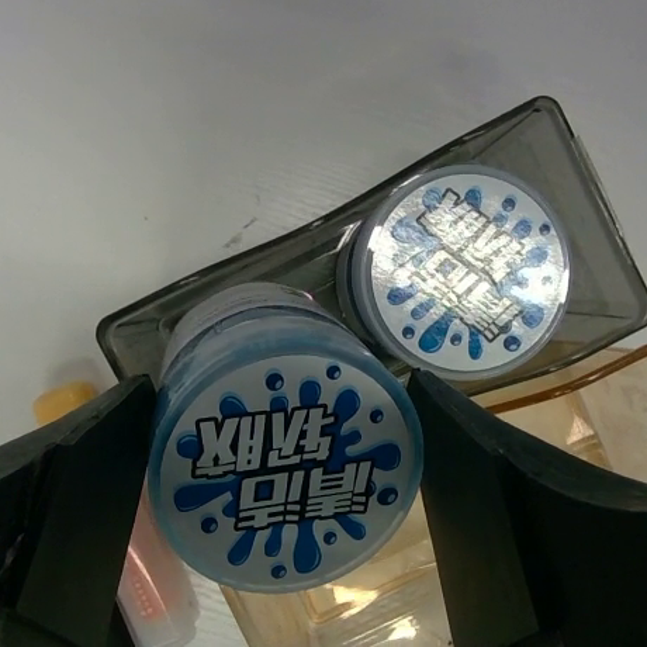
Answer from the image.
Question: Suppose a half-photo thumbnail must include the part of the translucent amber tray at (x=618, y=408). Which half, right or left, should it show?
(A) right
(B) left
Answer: (A)

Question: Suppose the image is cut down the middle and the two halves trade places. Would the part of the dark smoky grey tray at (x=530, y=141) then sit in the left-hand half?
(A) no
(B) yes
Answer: (B)

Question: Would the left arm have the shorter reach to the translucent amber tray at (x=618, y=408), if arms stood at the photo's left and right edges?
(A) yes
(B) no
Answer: (B)

